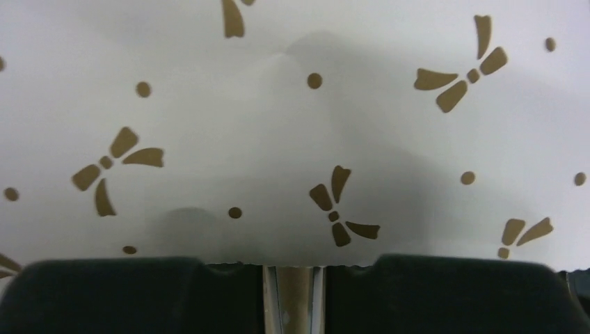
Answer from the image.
<question>distance from camera to the surface at (74, 245)?</question>
<answer>I'd say 2.3 inches.</answer>
<question>Does the gap between the lens and the surface at (245, 158) exceed 3 inches? Yes or no?</question>
<answer>no</answer>
<question>Is the surface at (460, 309) or is the surface at (142, 237) the farther one from the camera?</question>
<answer>It's the surface at (142, 237).</answer>
<question>Tell me whether the surface at (458, 152) is closer to the camera than the surface at (387, 317). Yes or no?</question>
<answer>no</answer>
<question>Quick one: depth of the surface at (277, 228)?</question>
<answer>Around 2.5 inches.</answer>
<question>Kindly provide the distance between the surface at (387, 317) and the surface at (245, 158).</question>
<answer>It's about 1.5 inches.</answer>
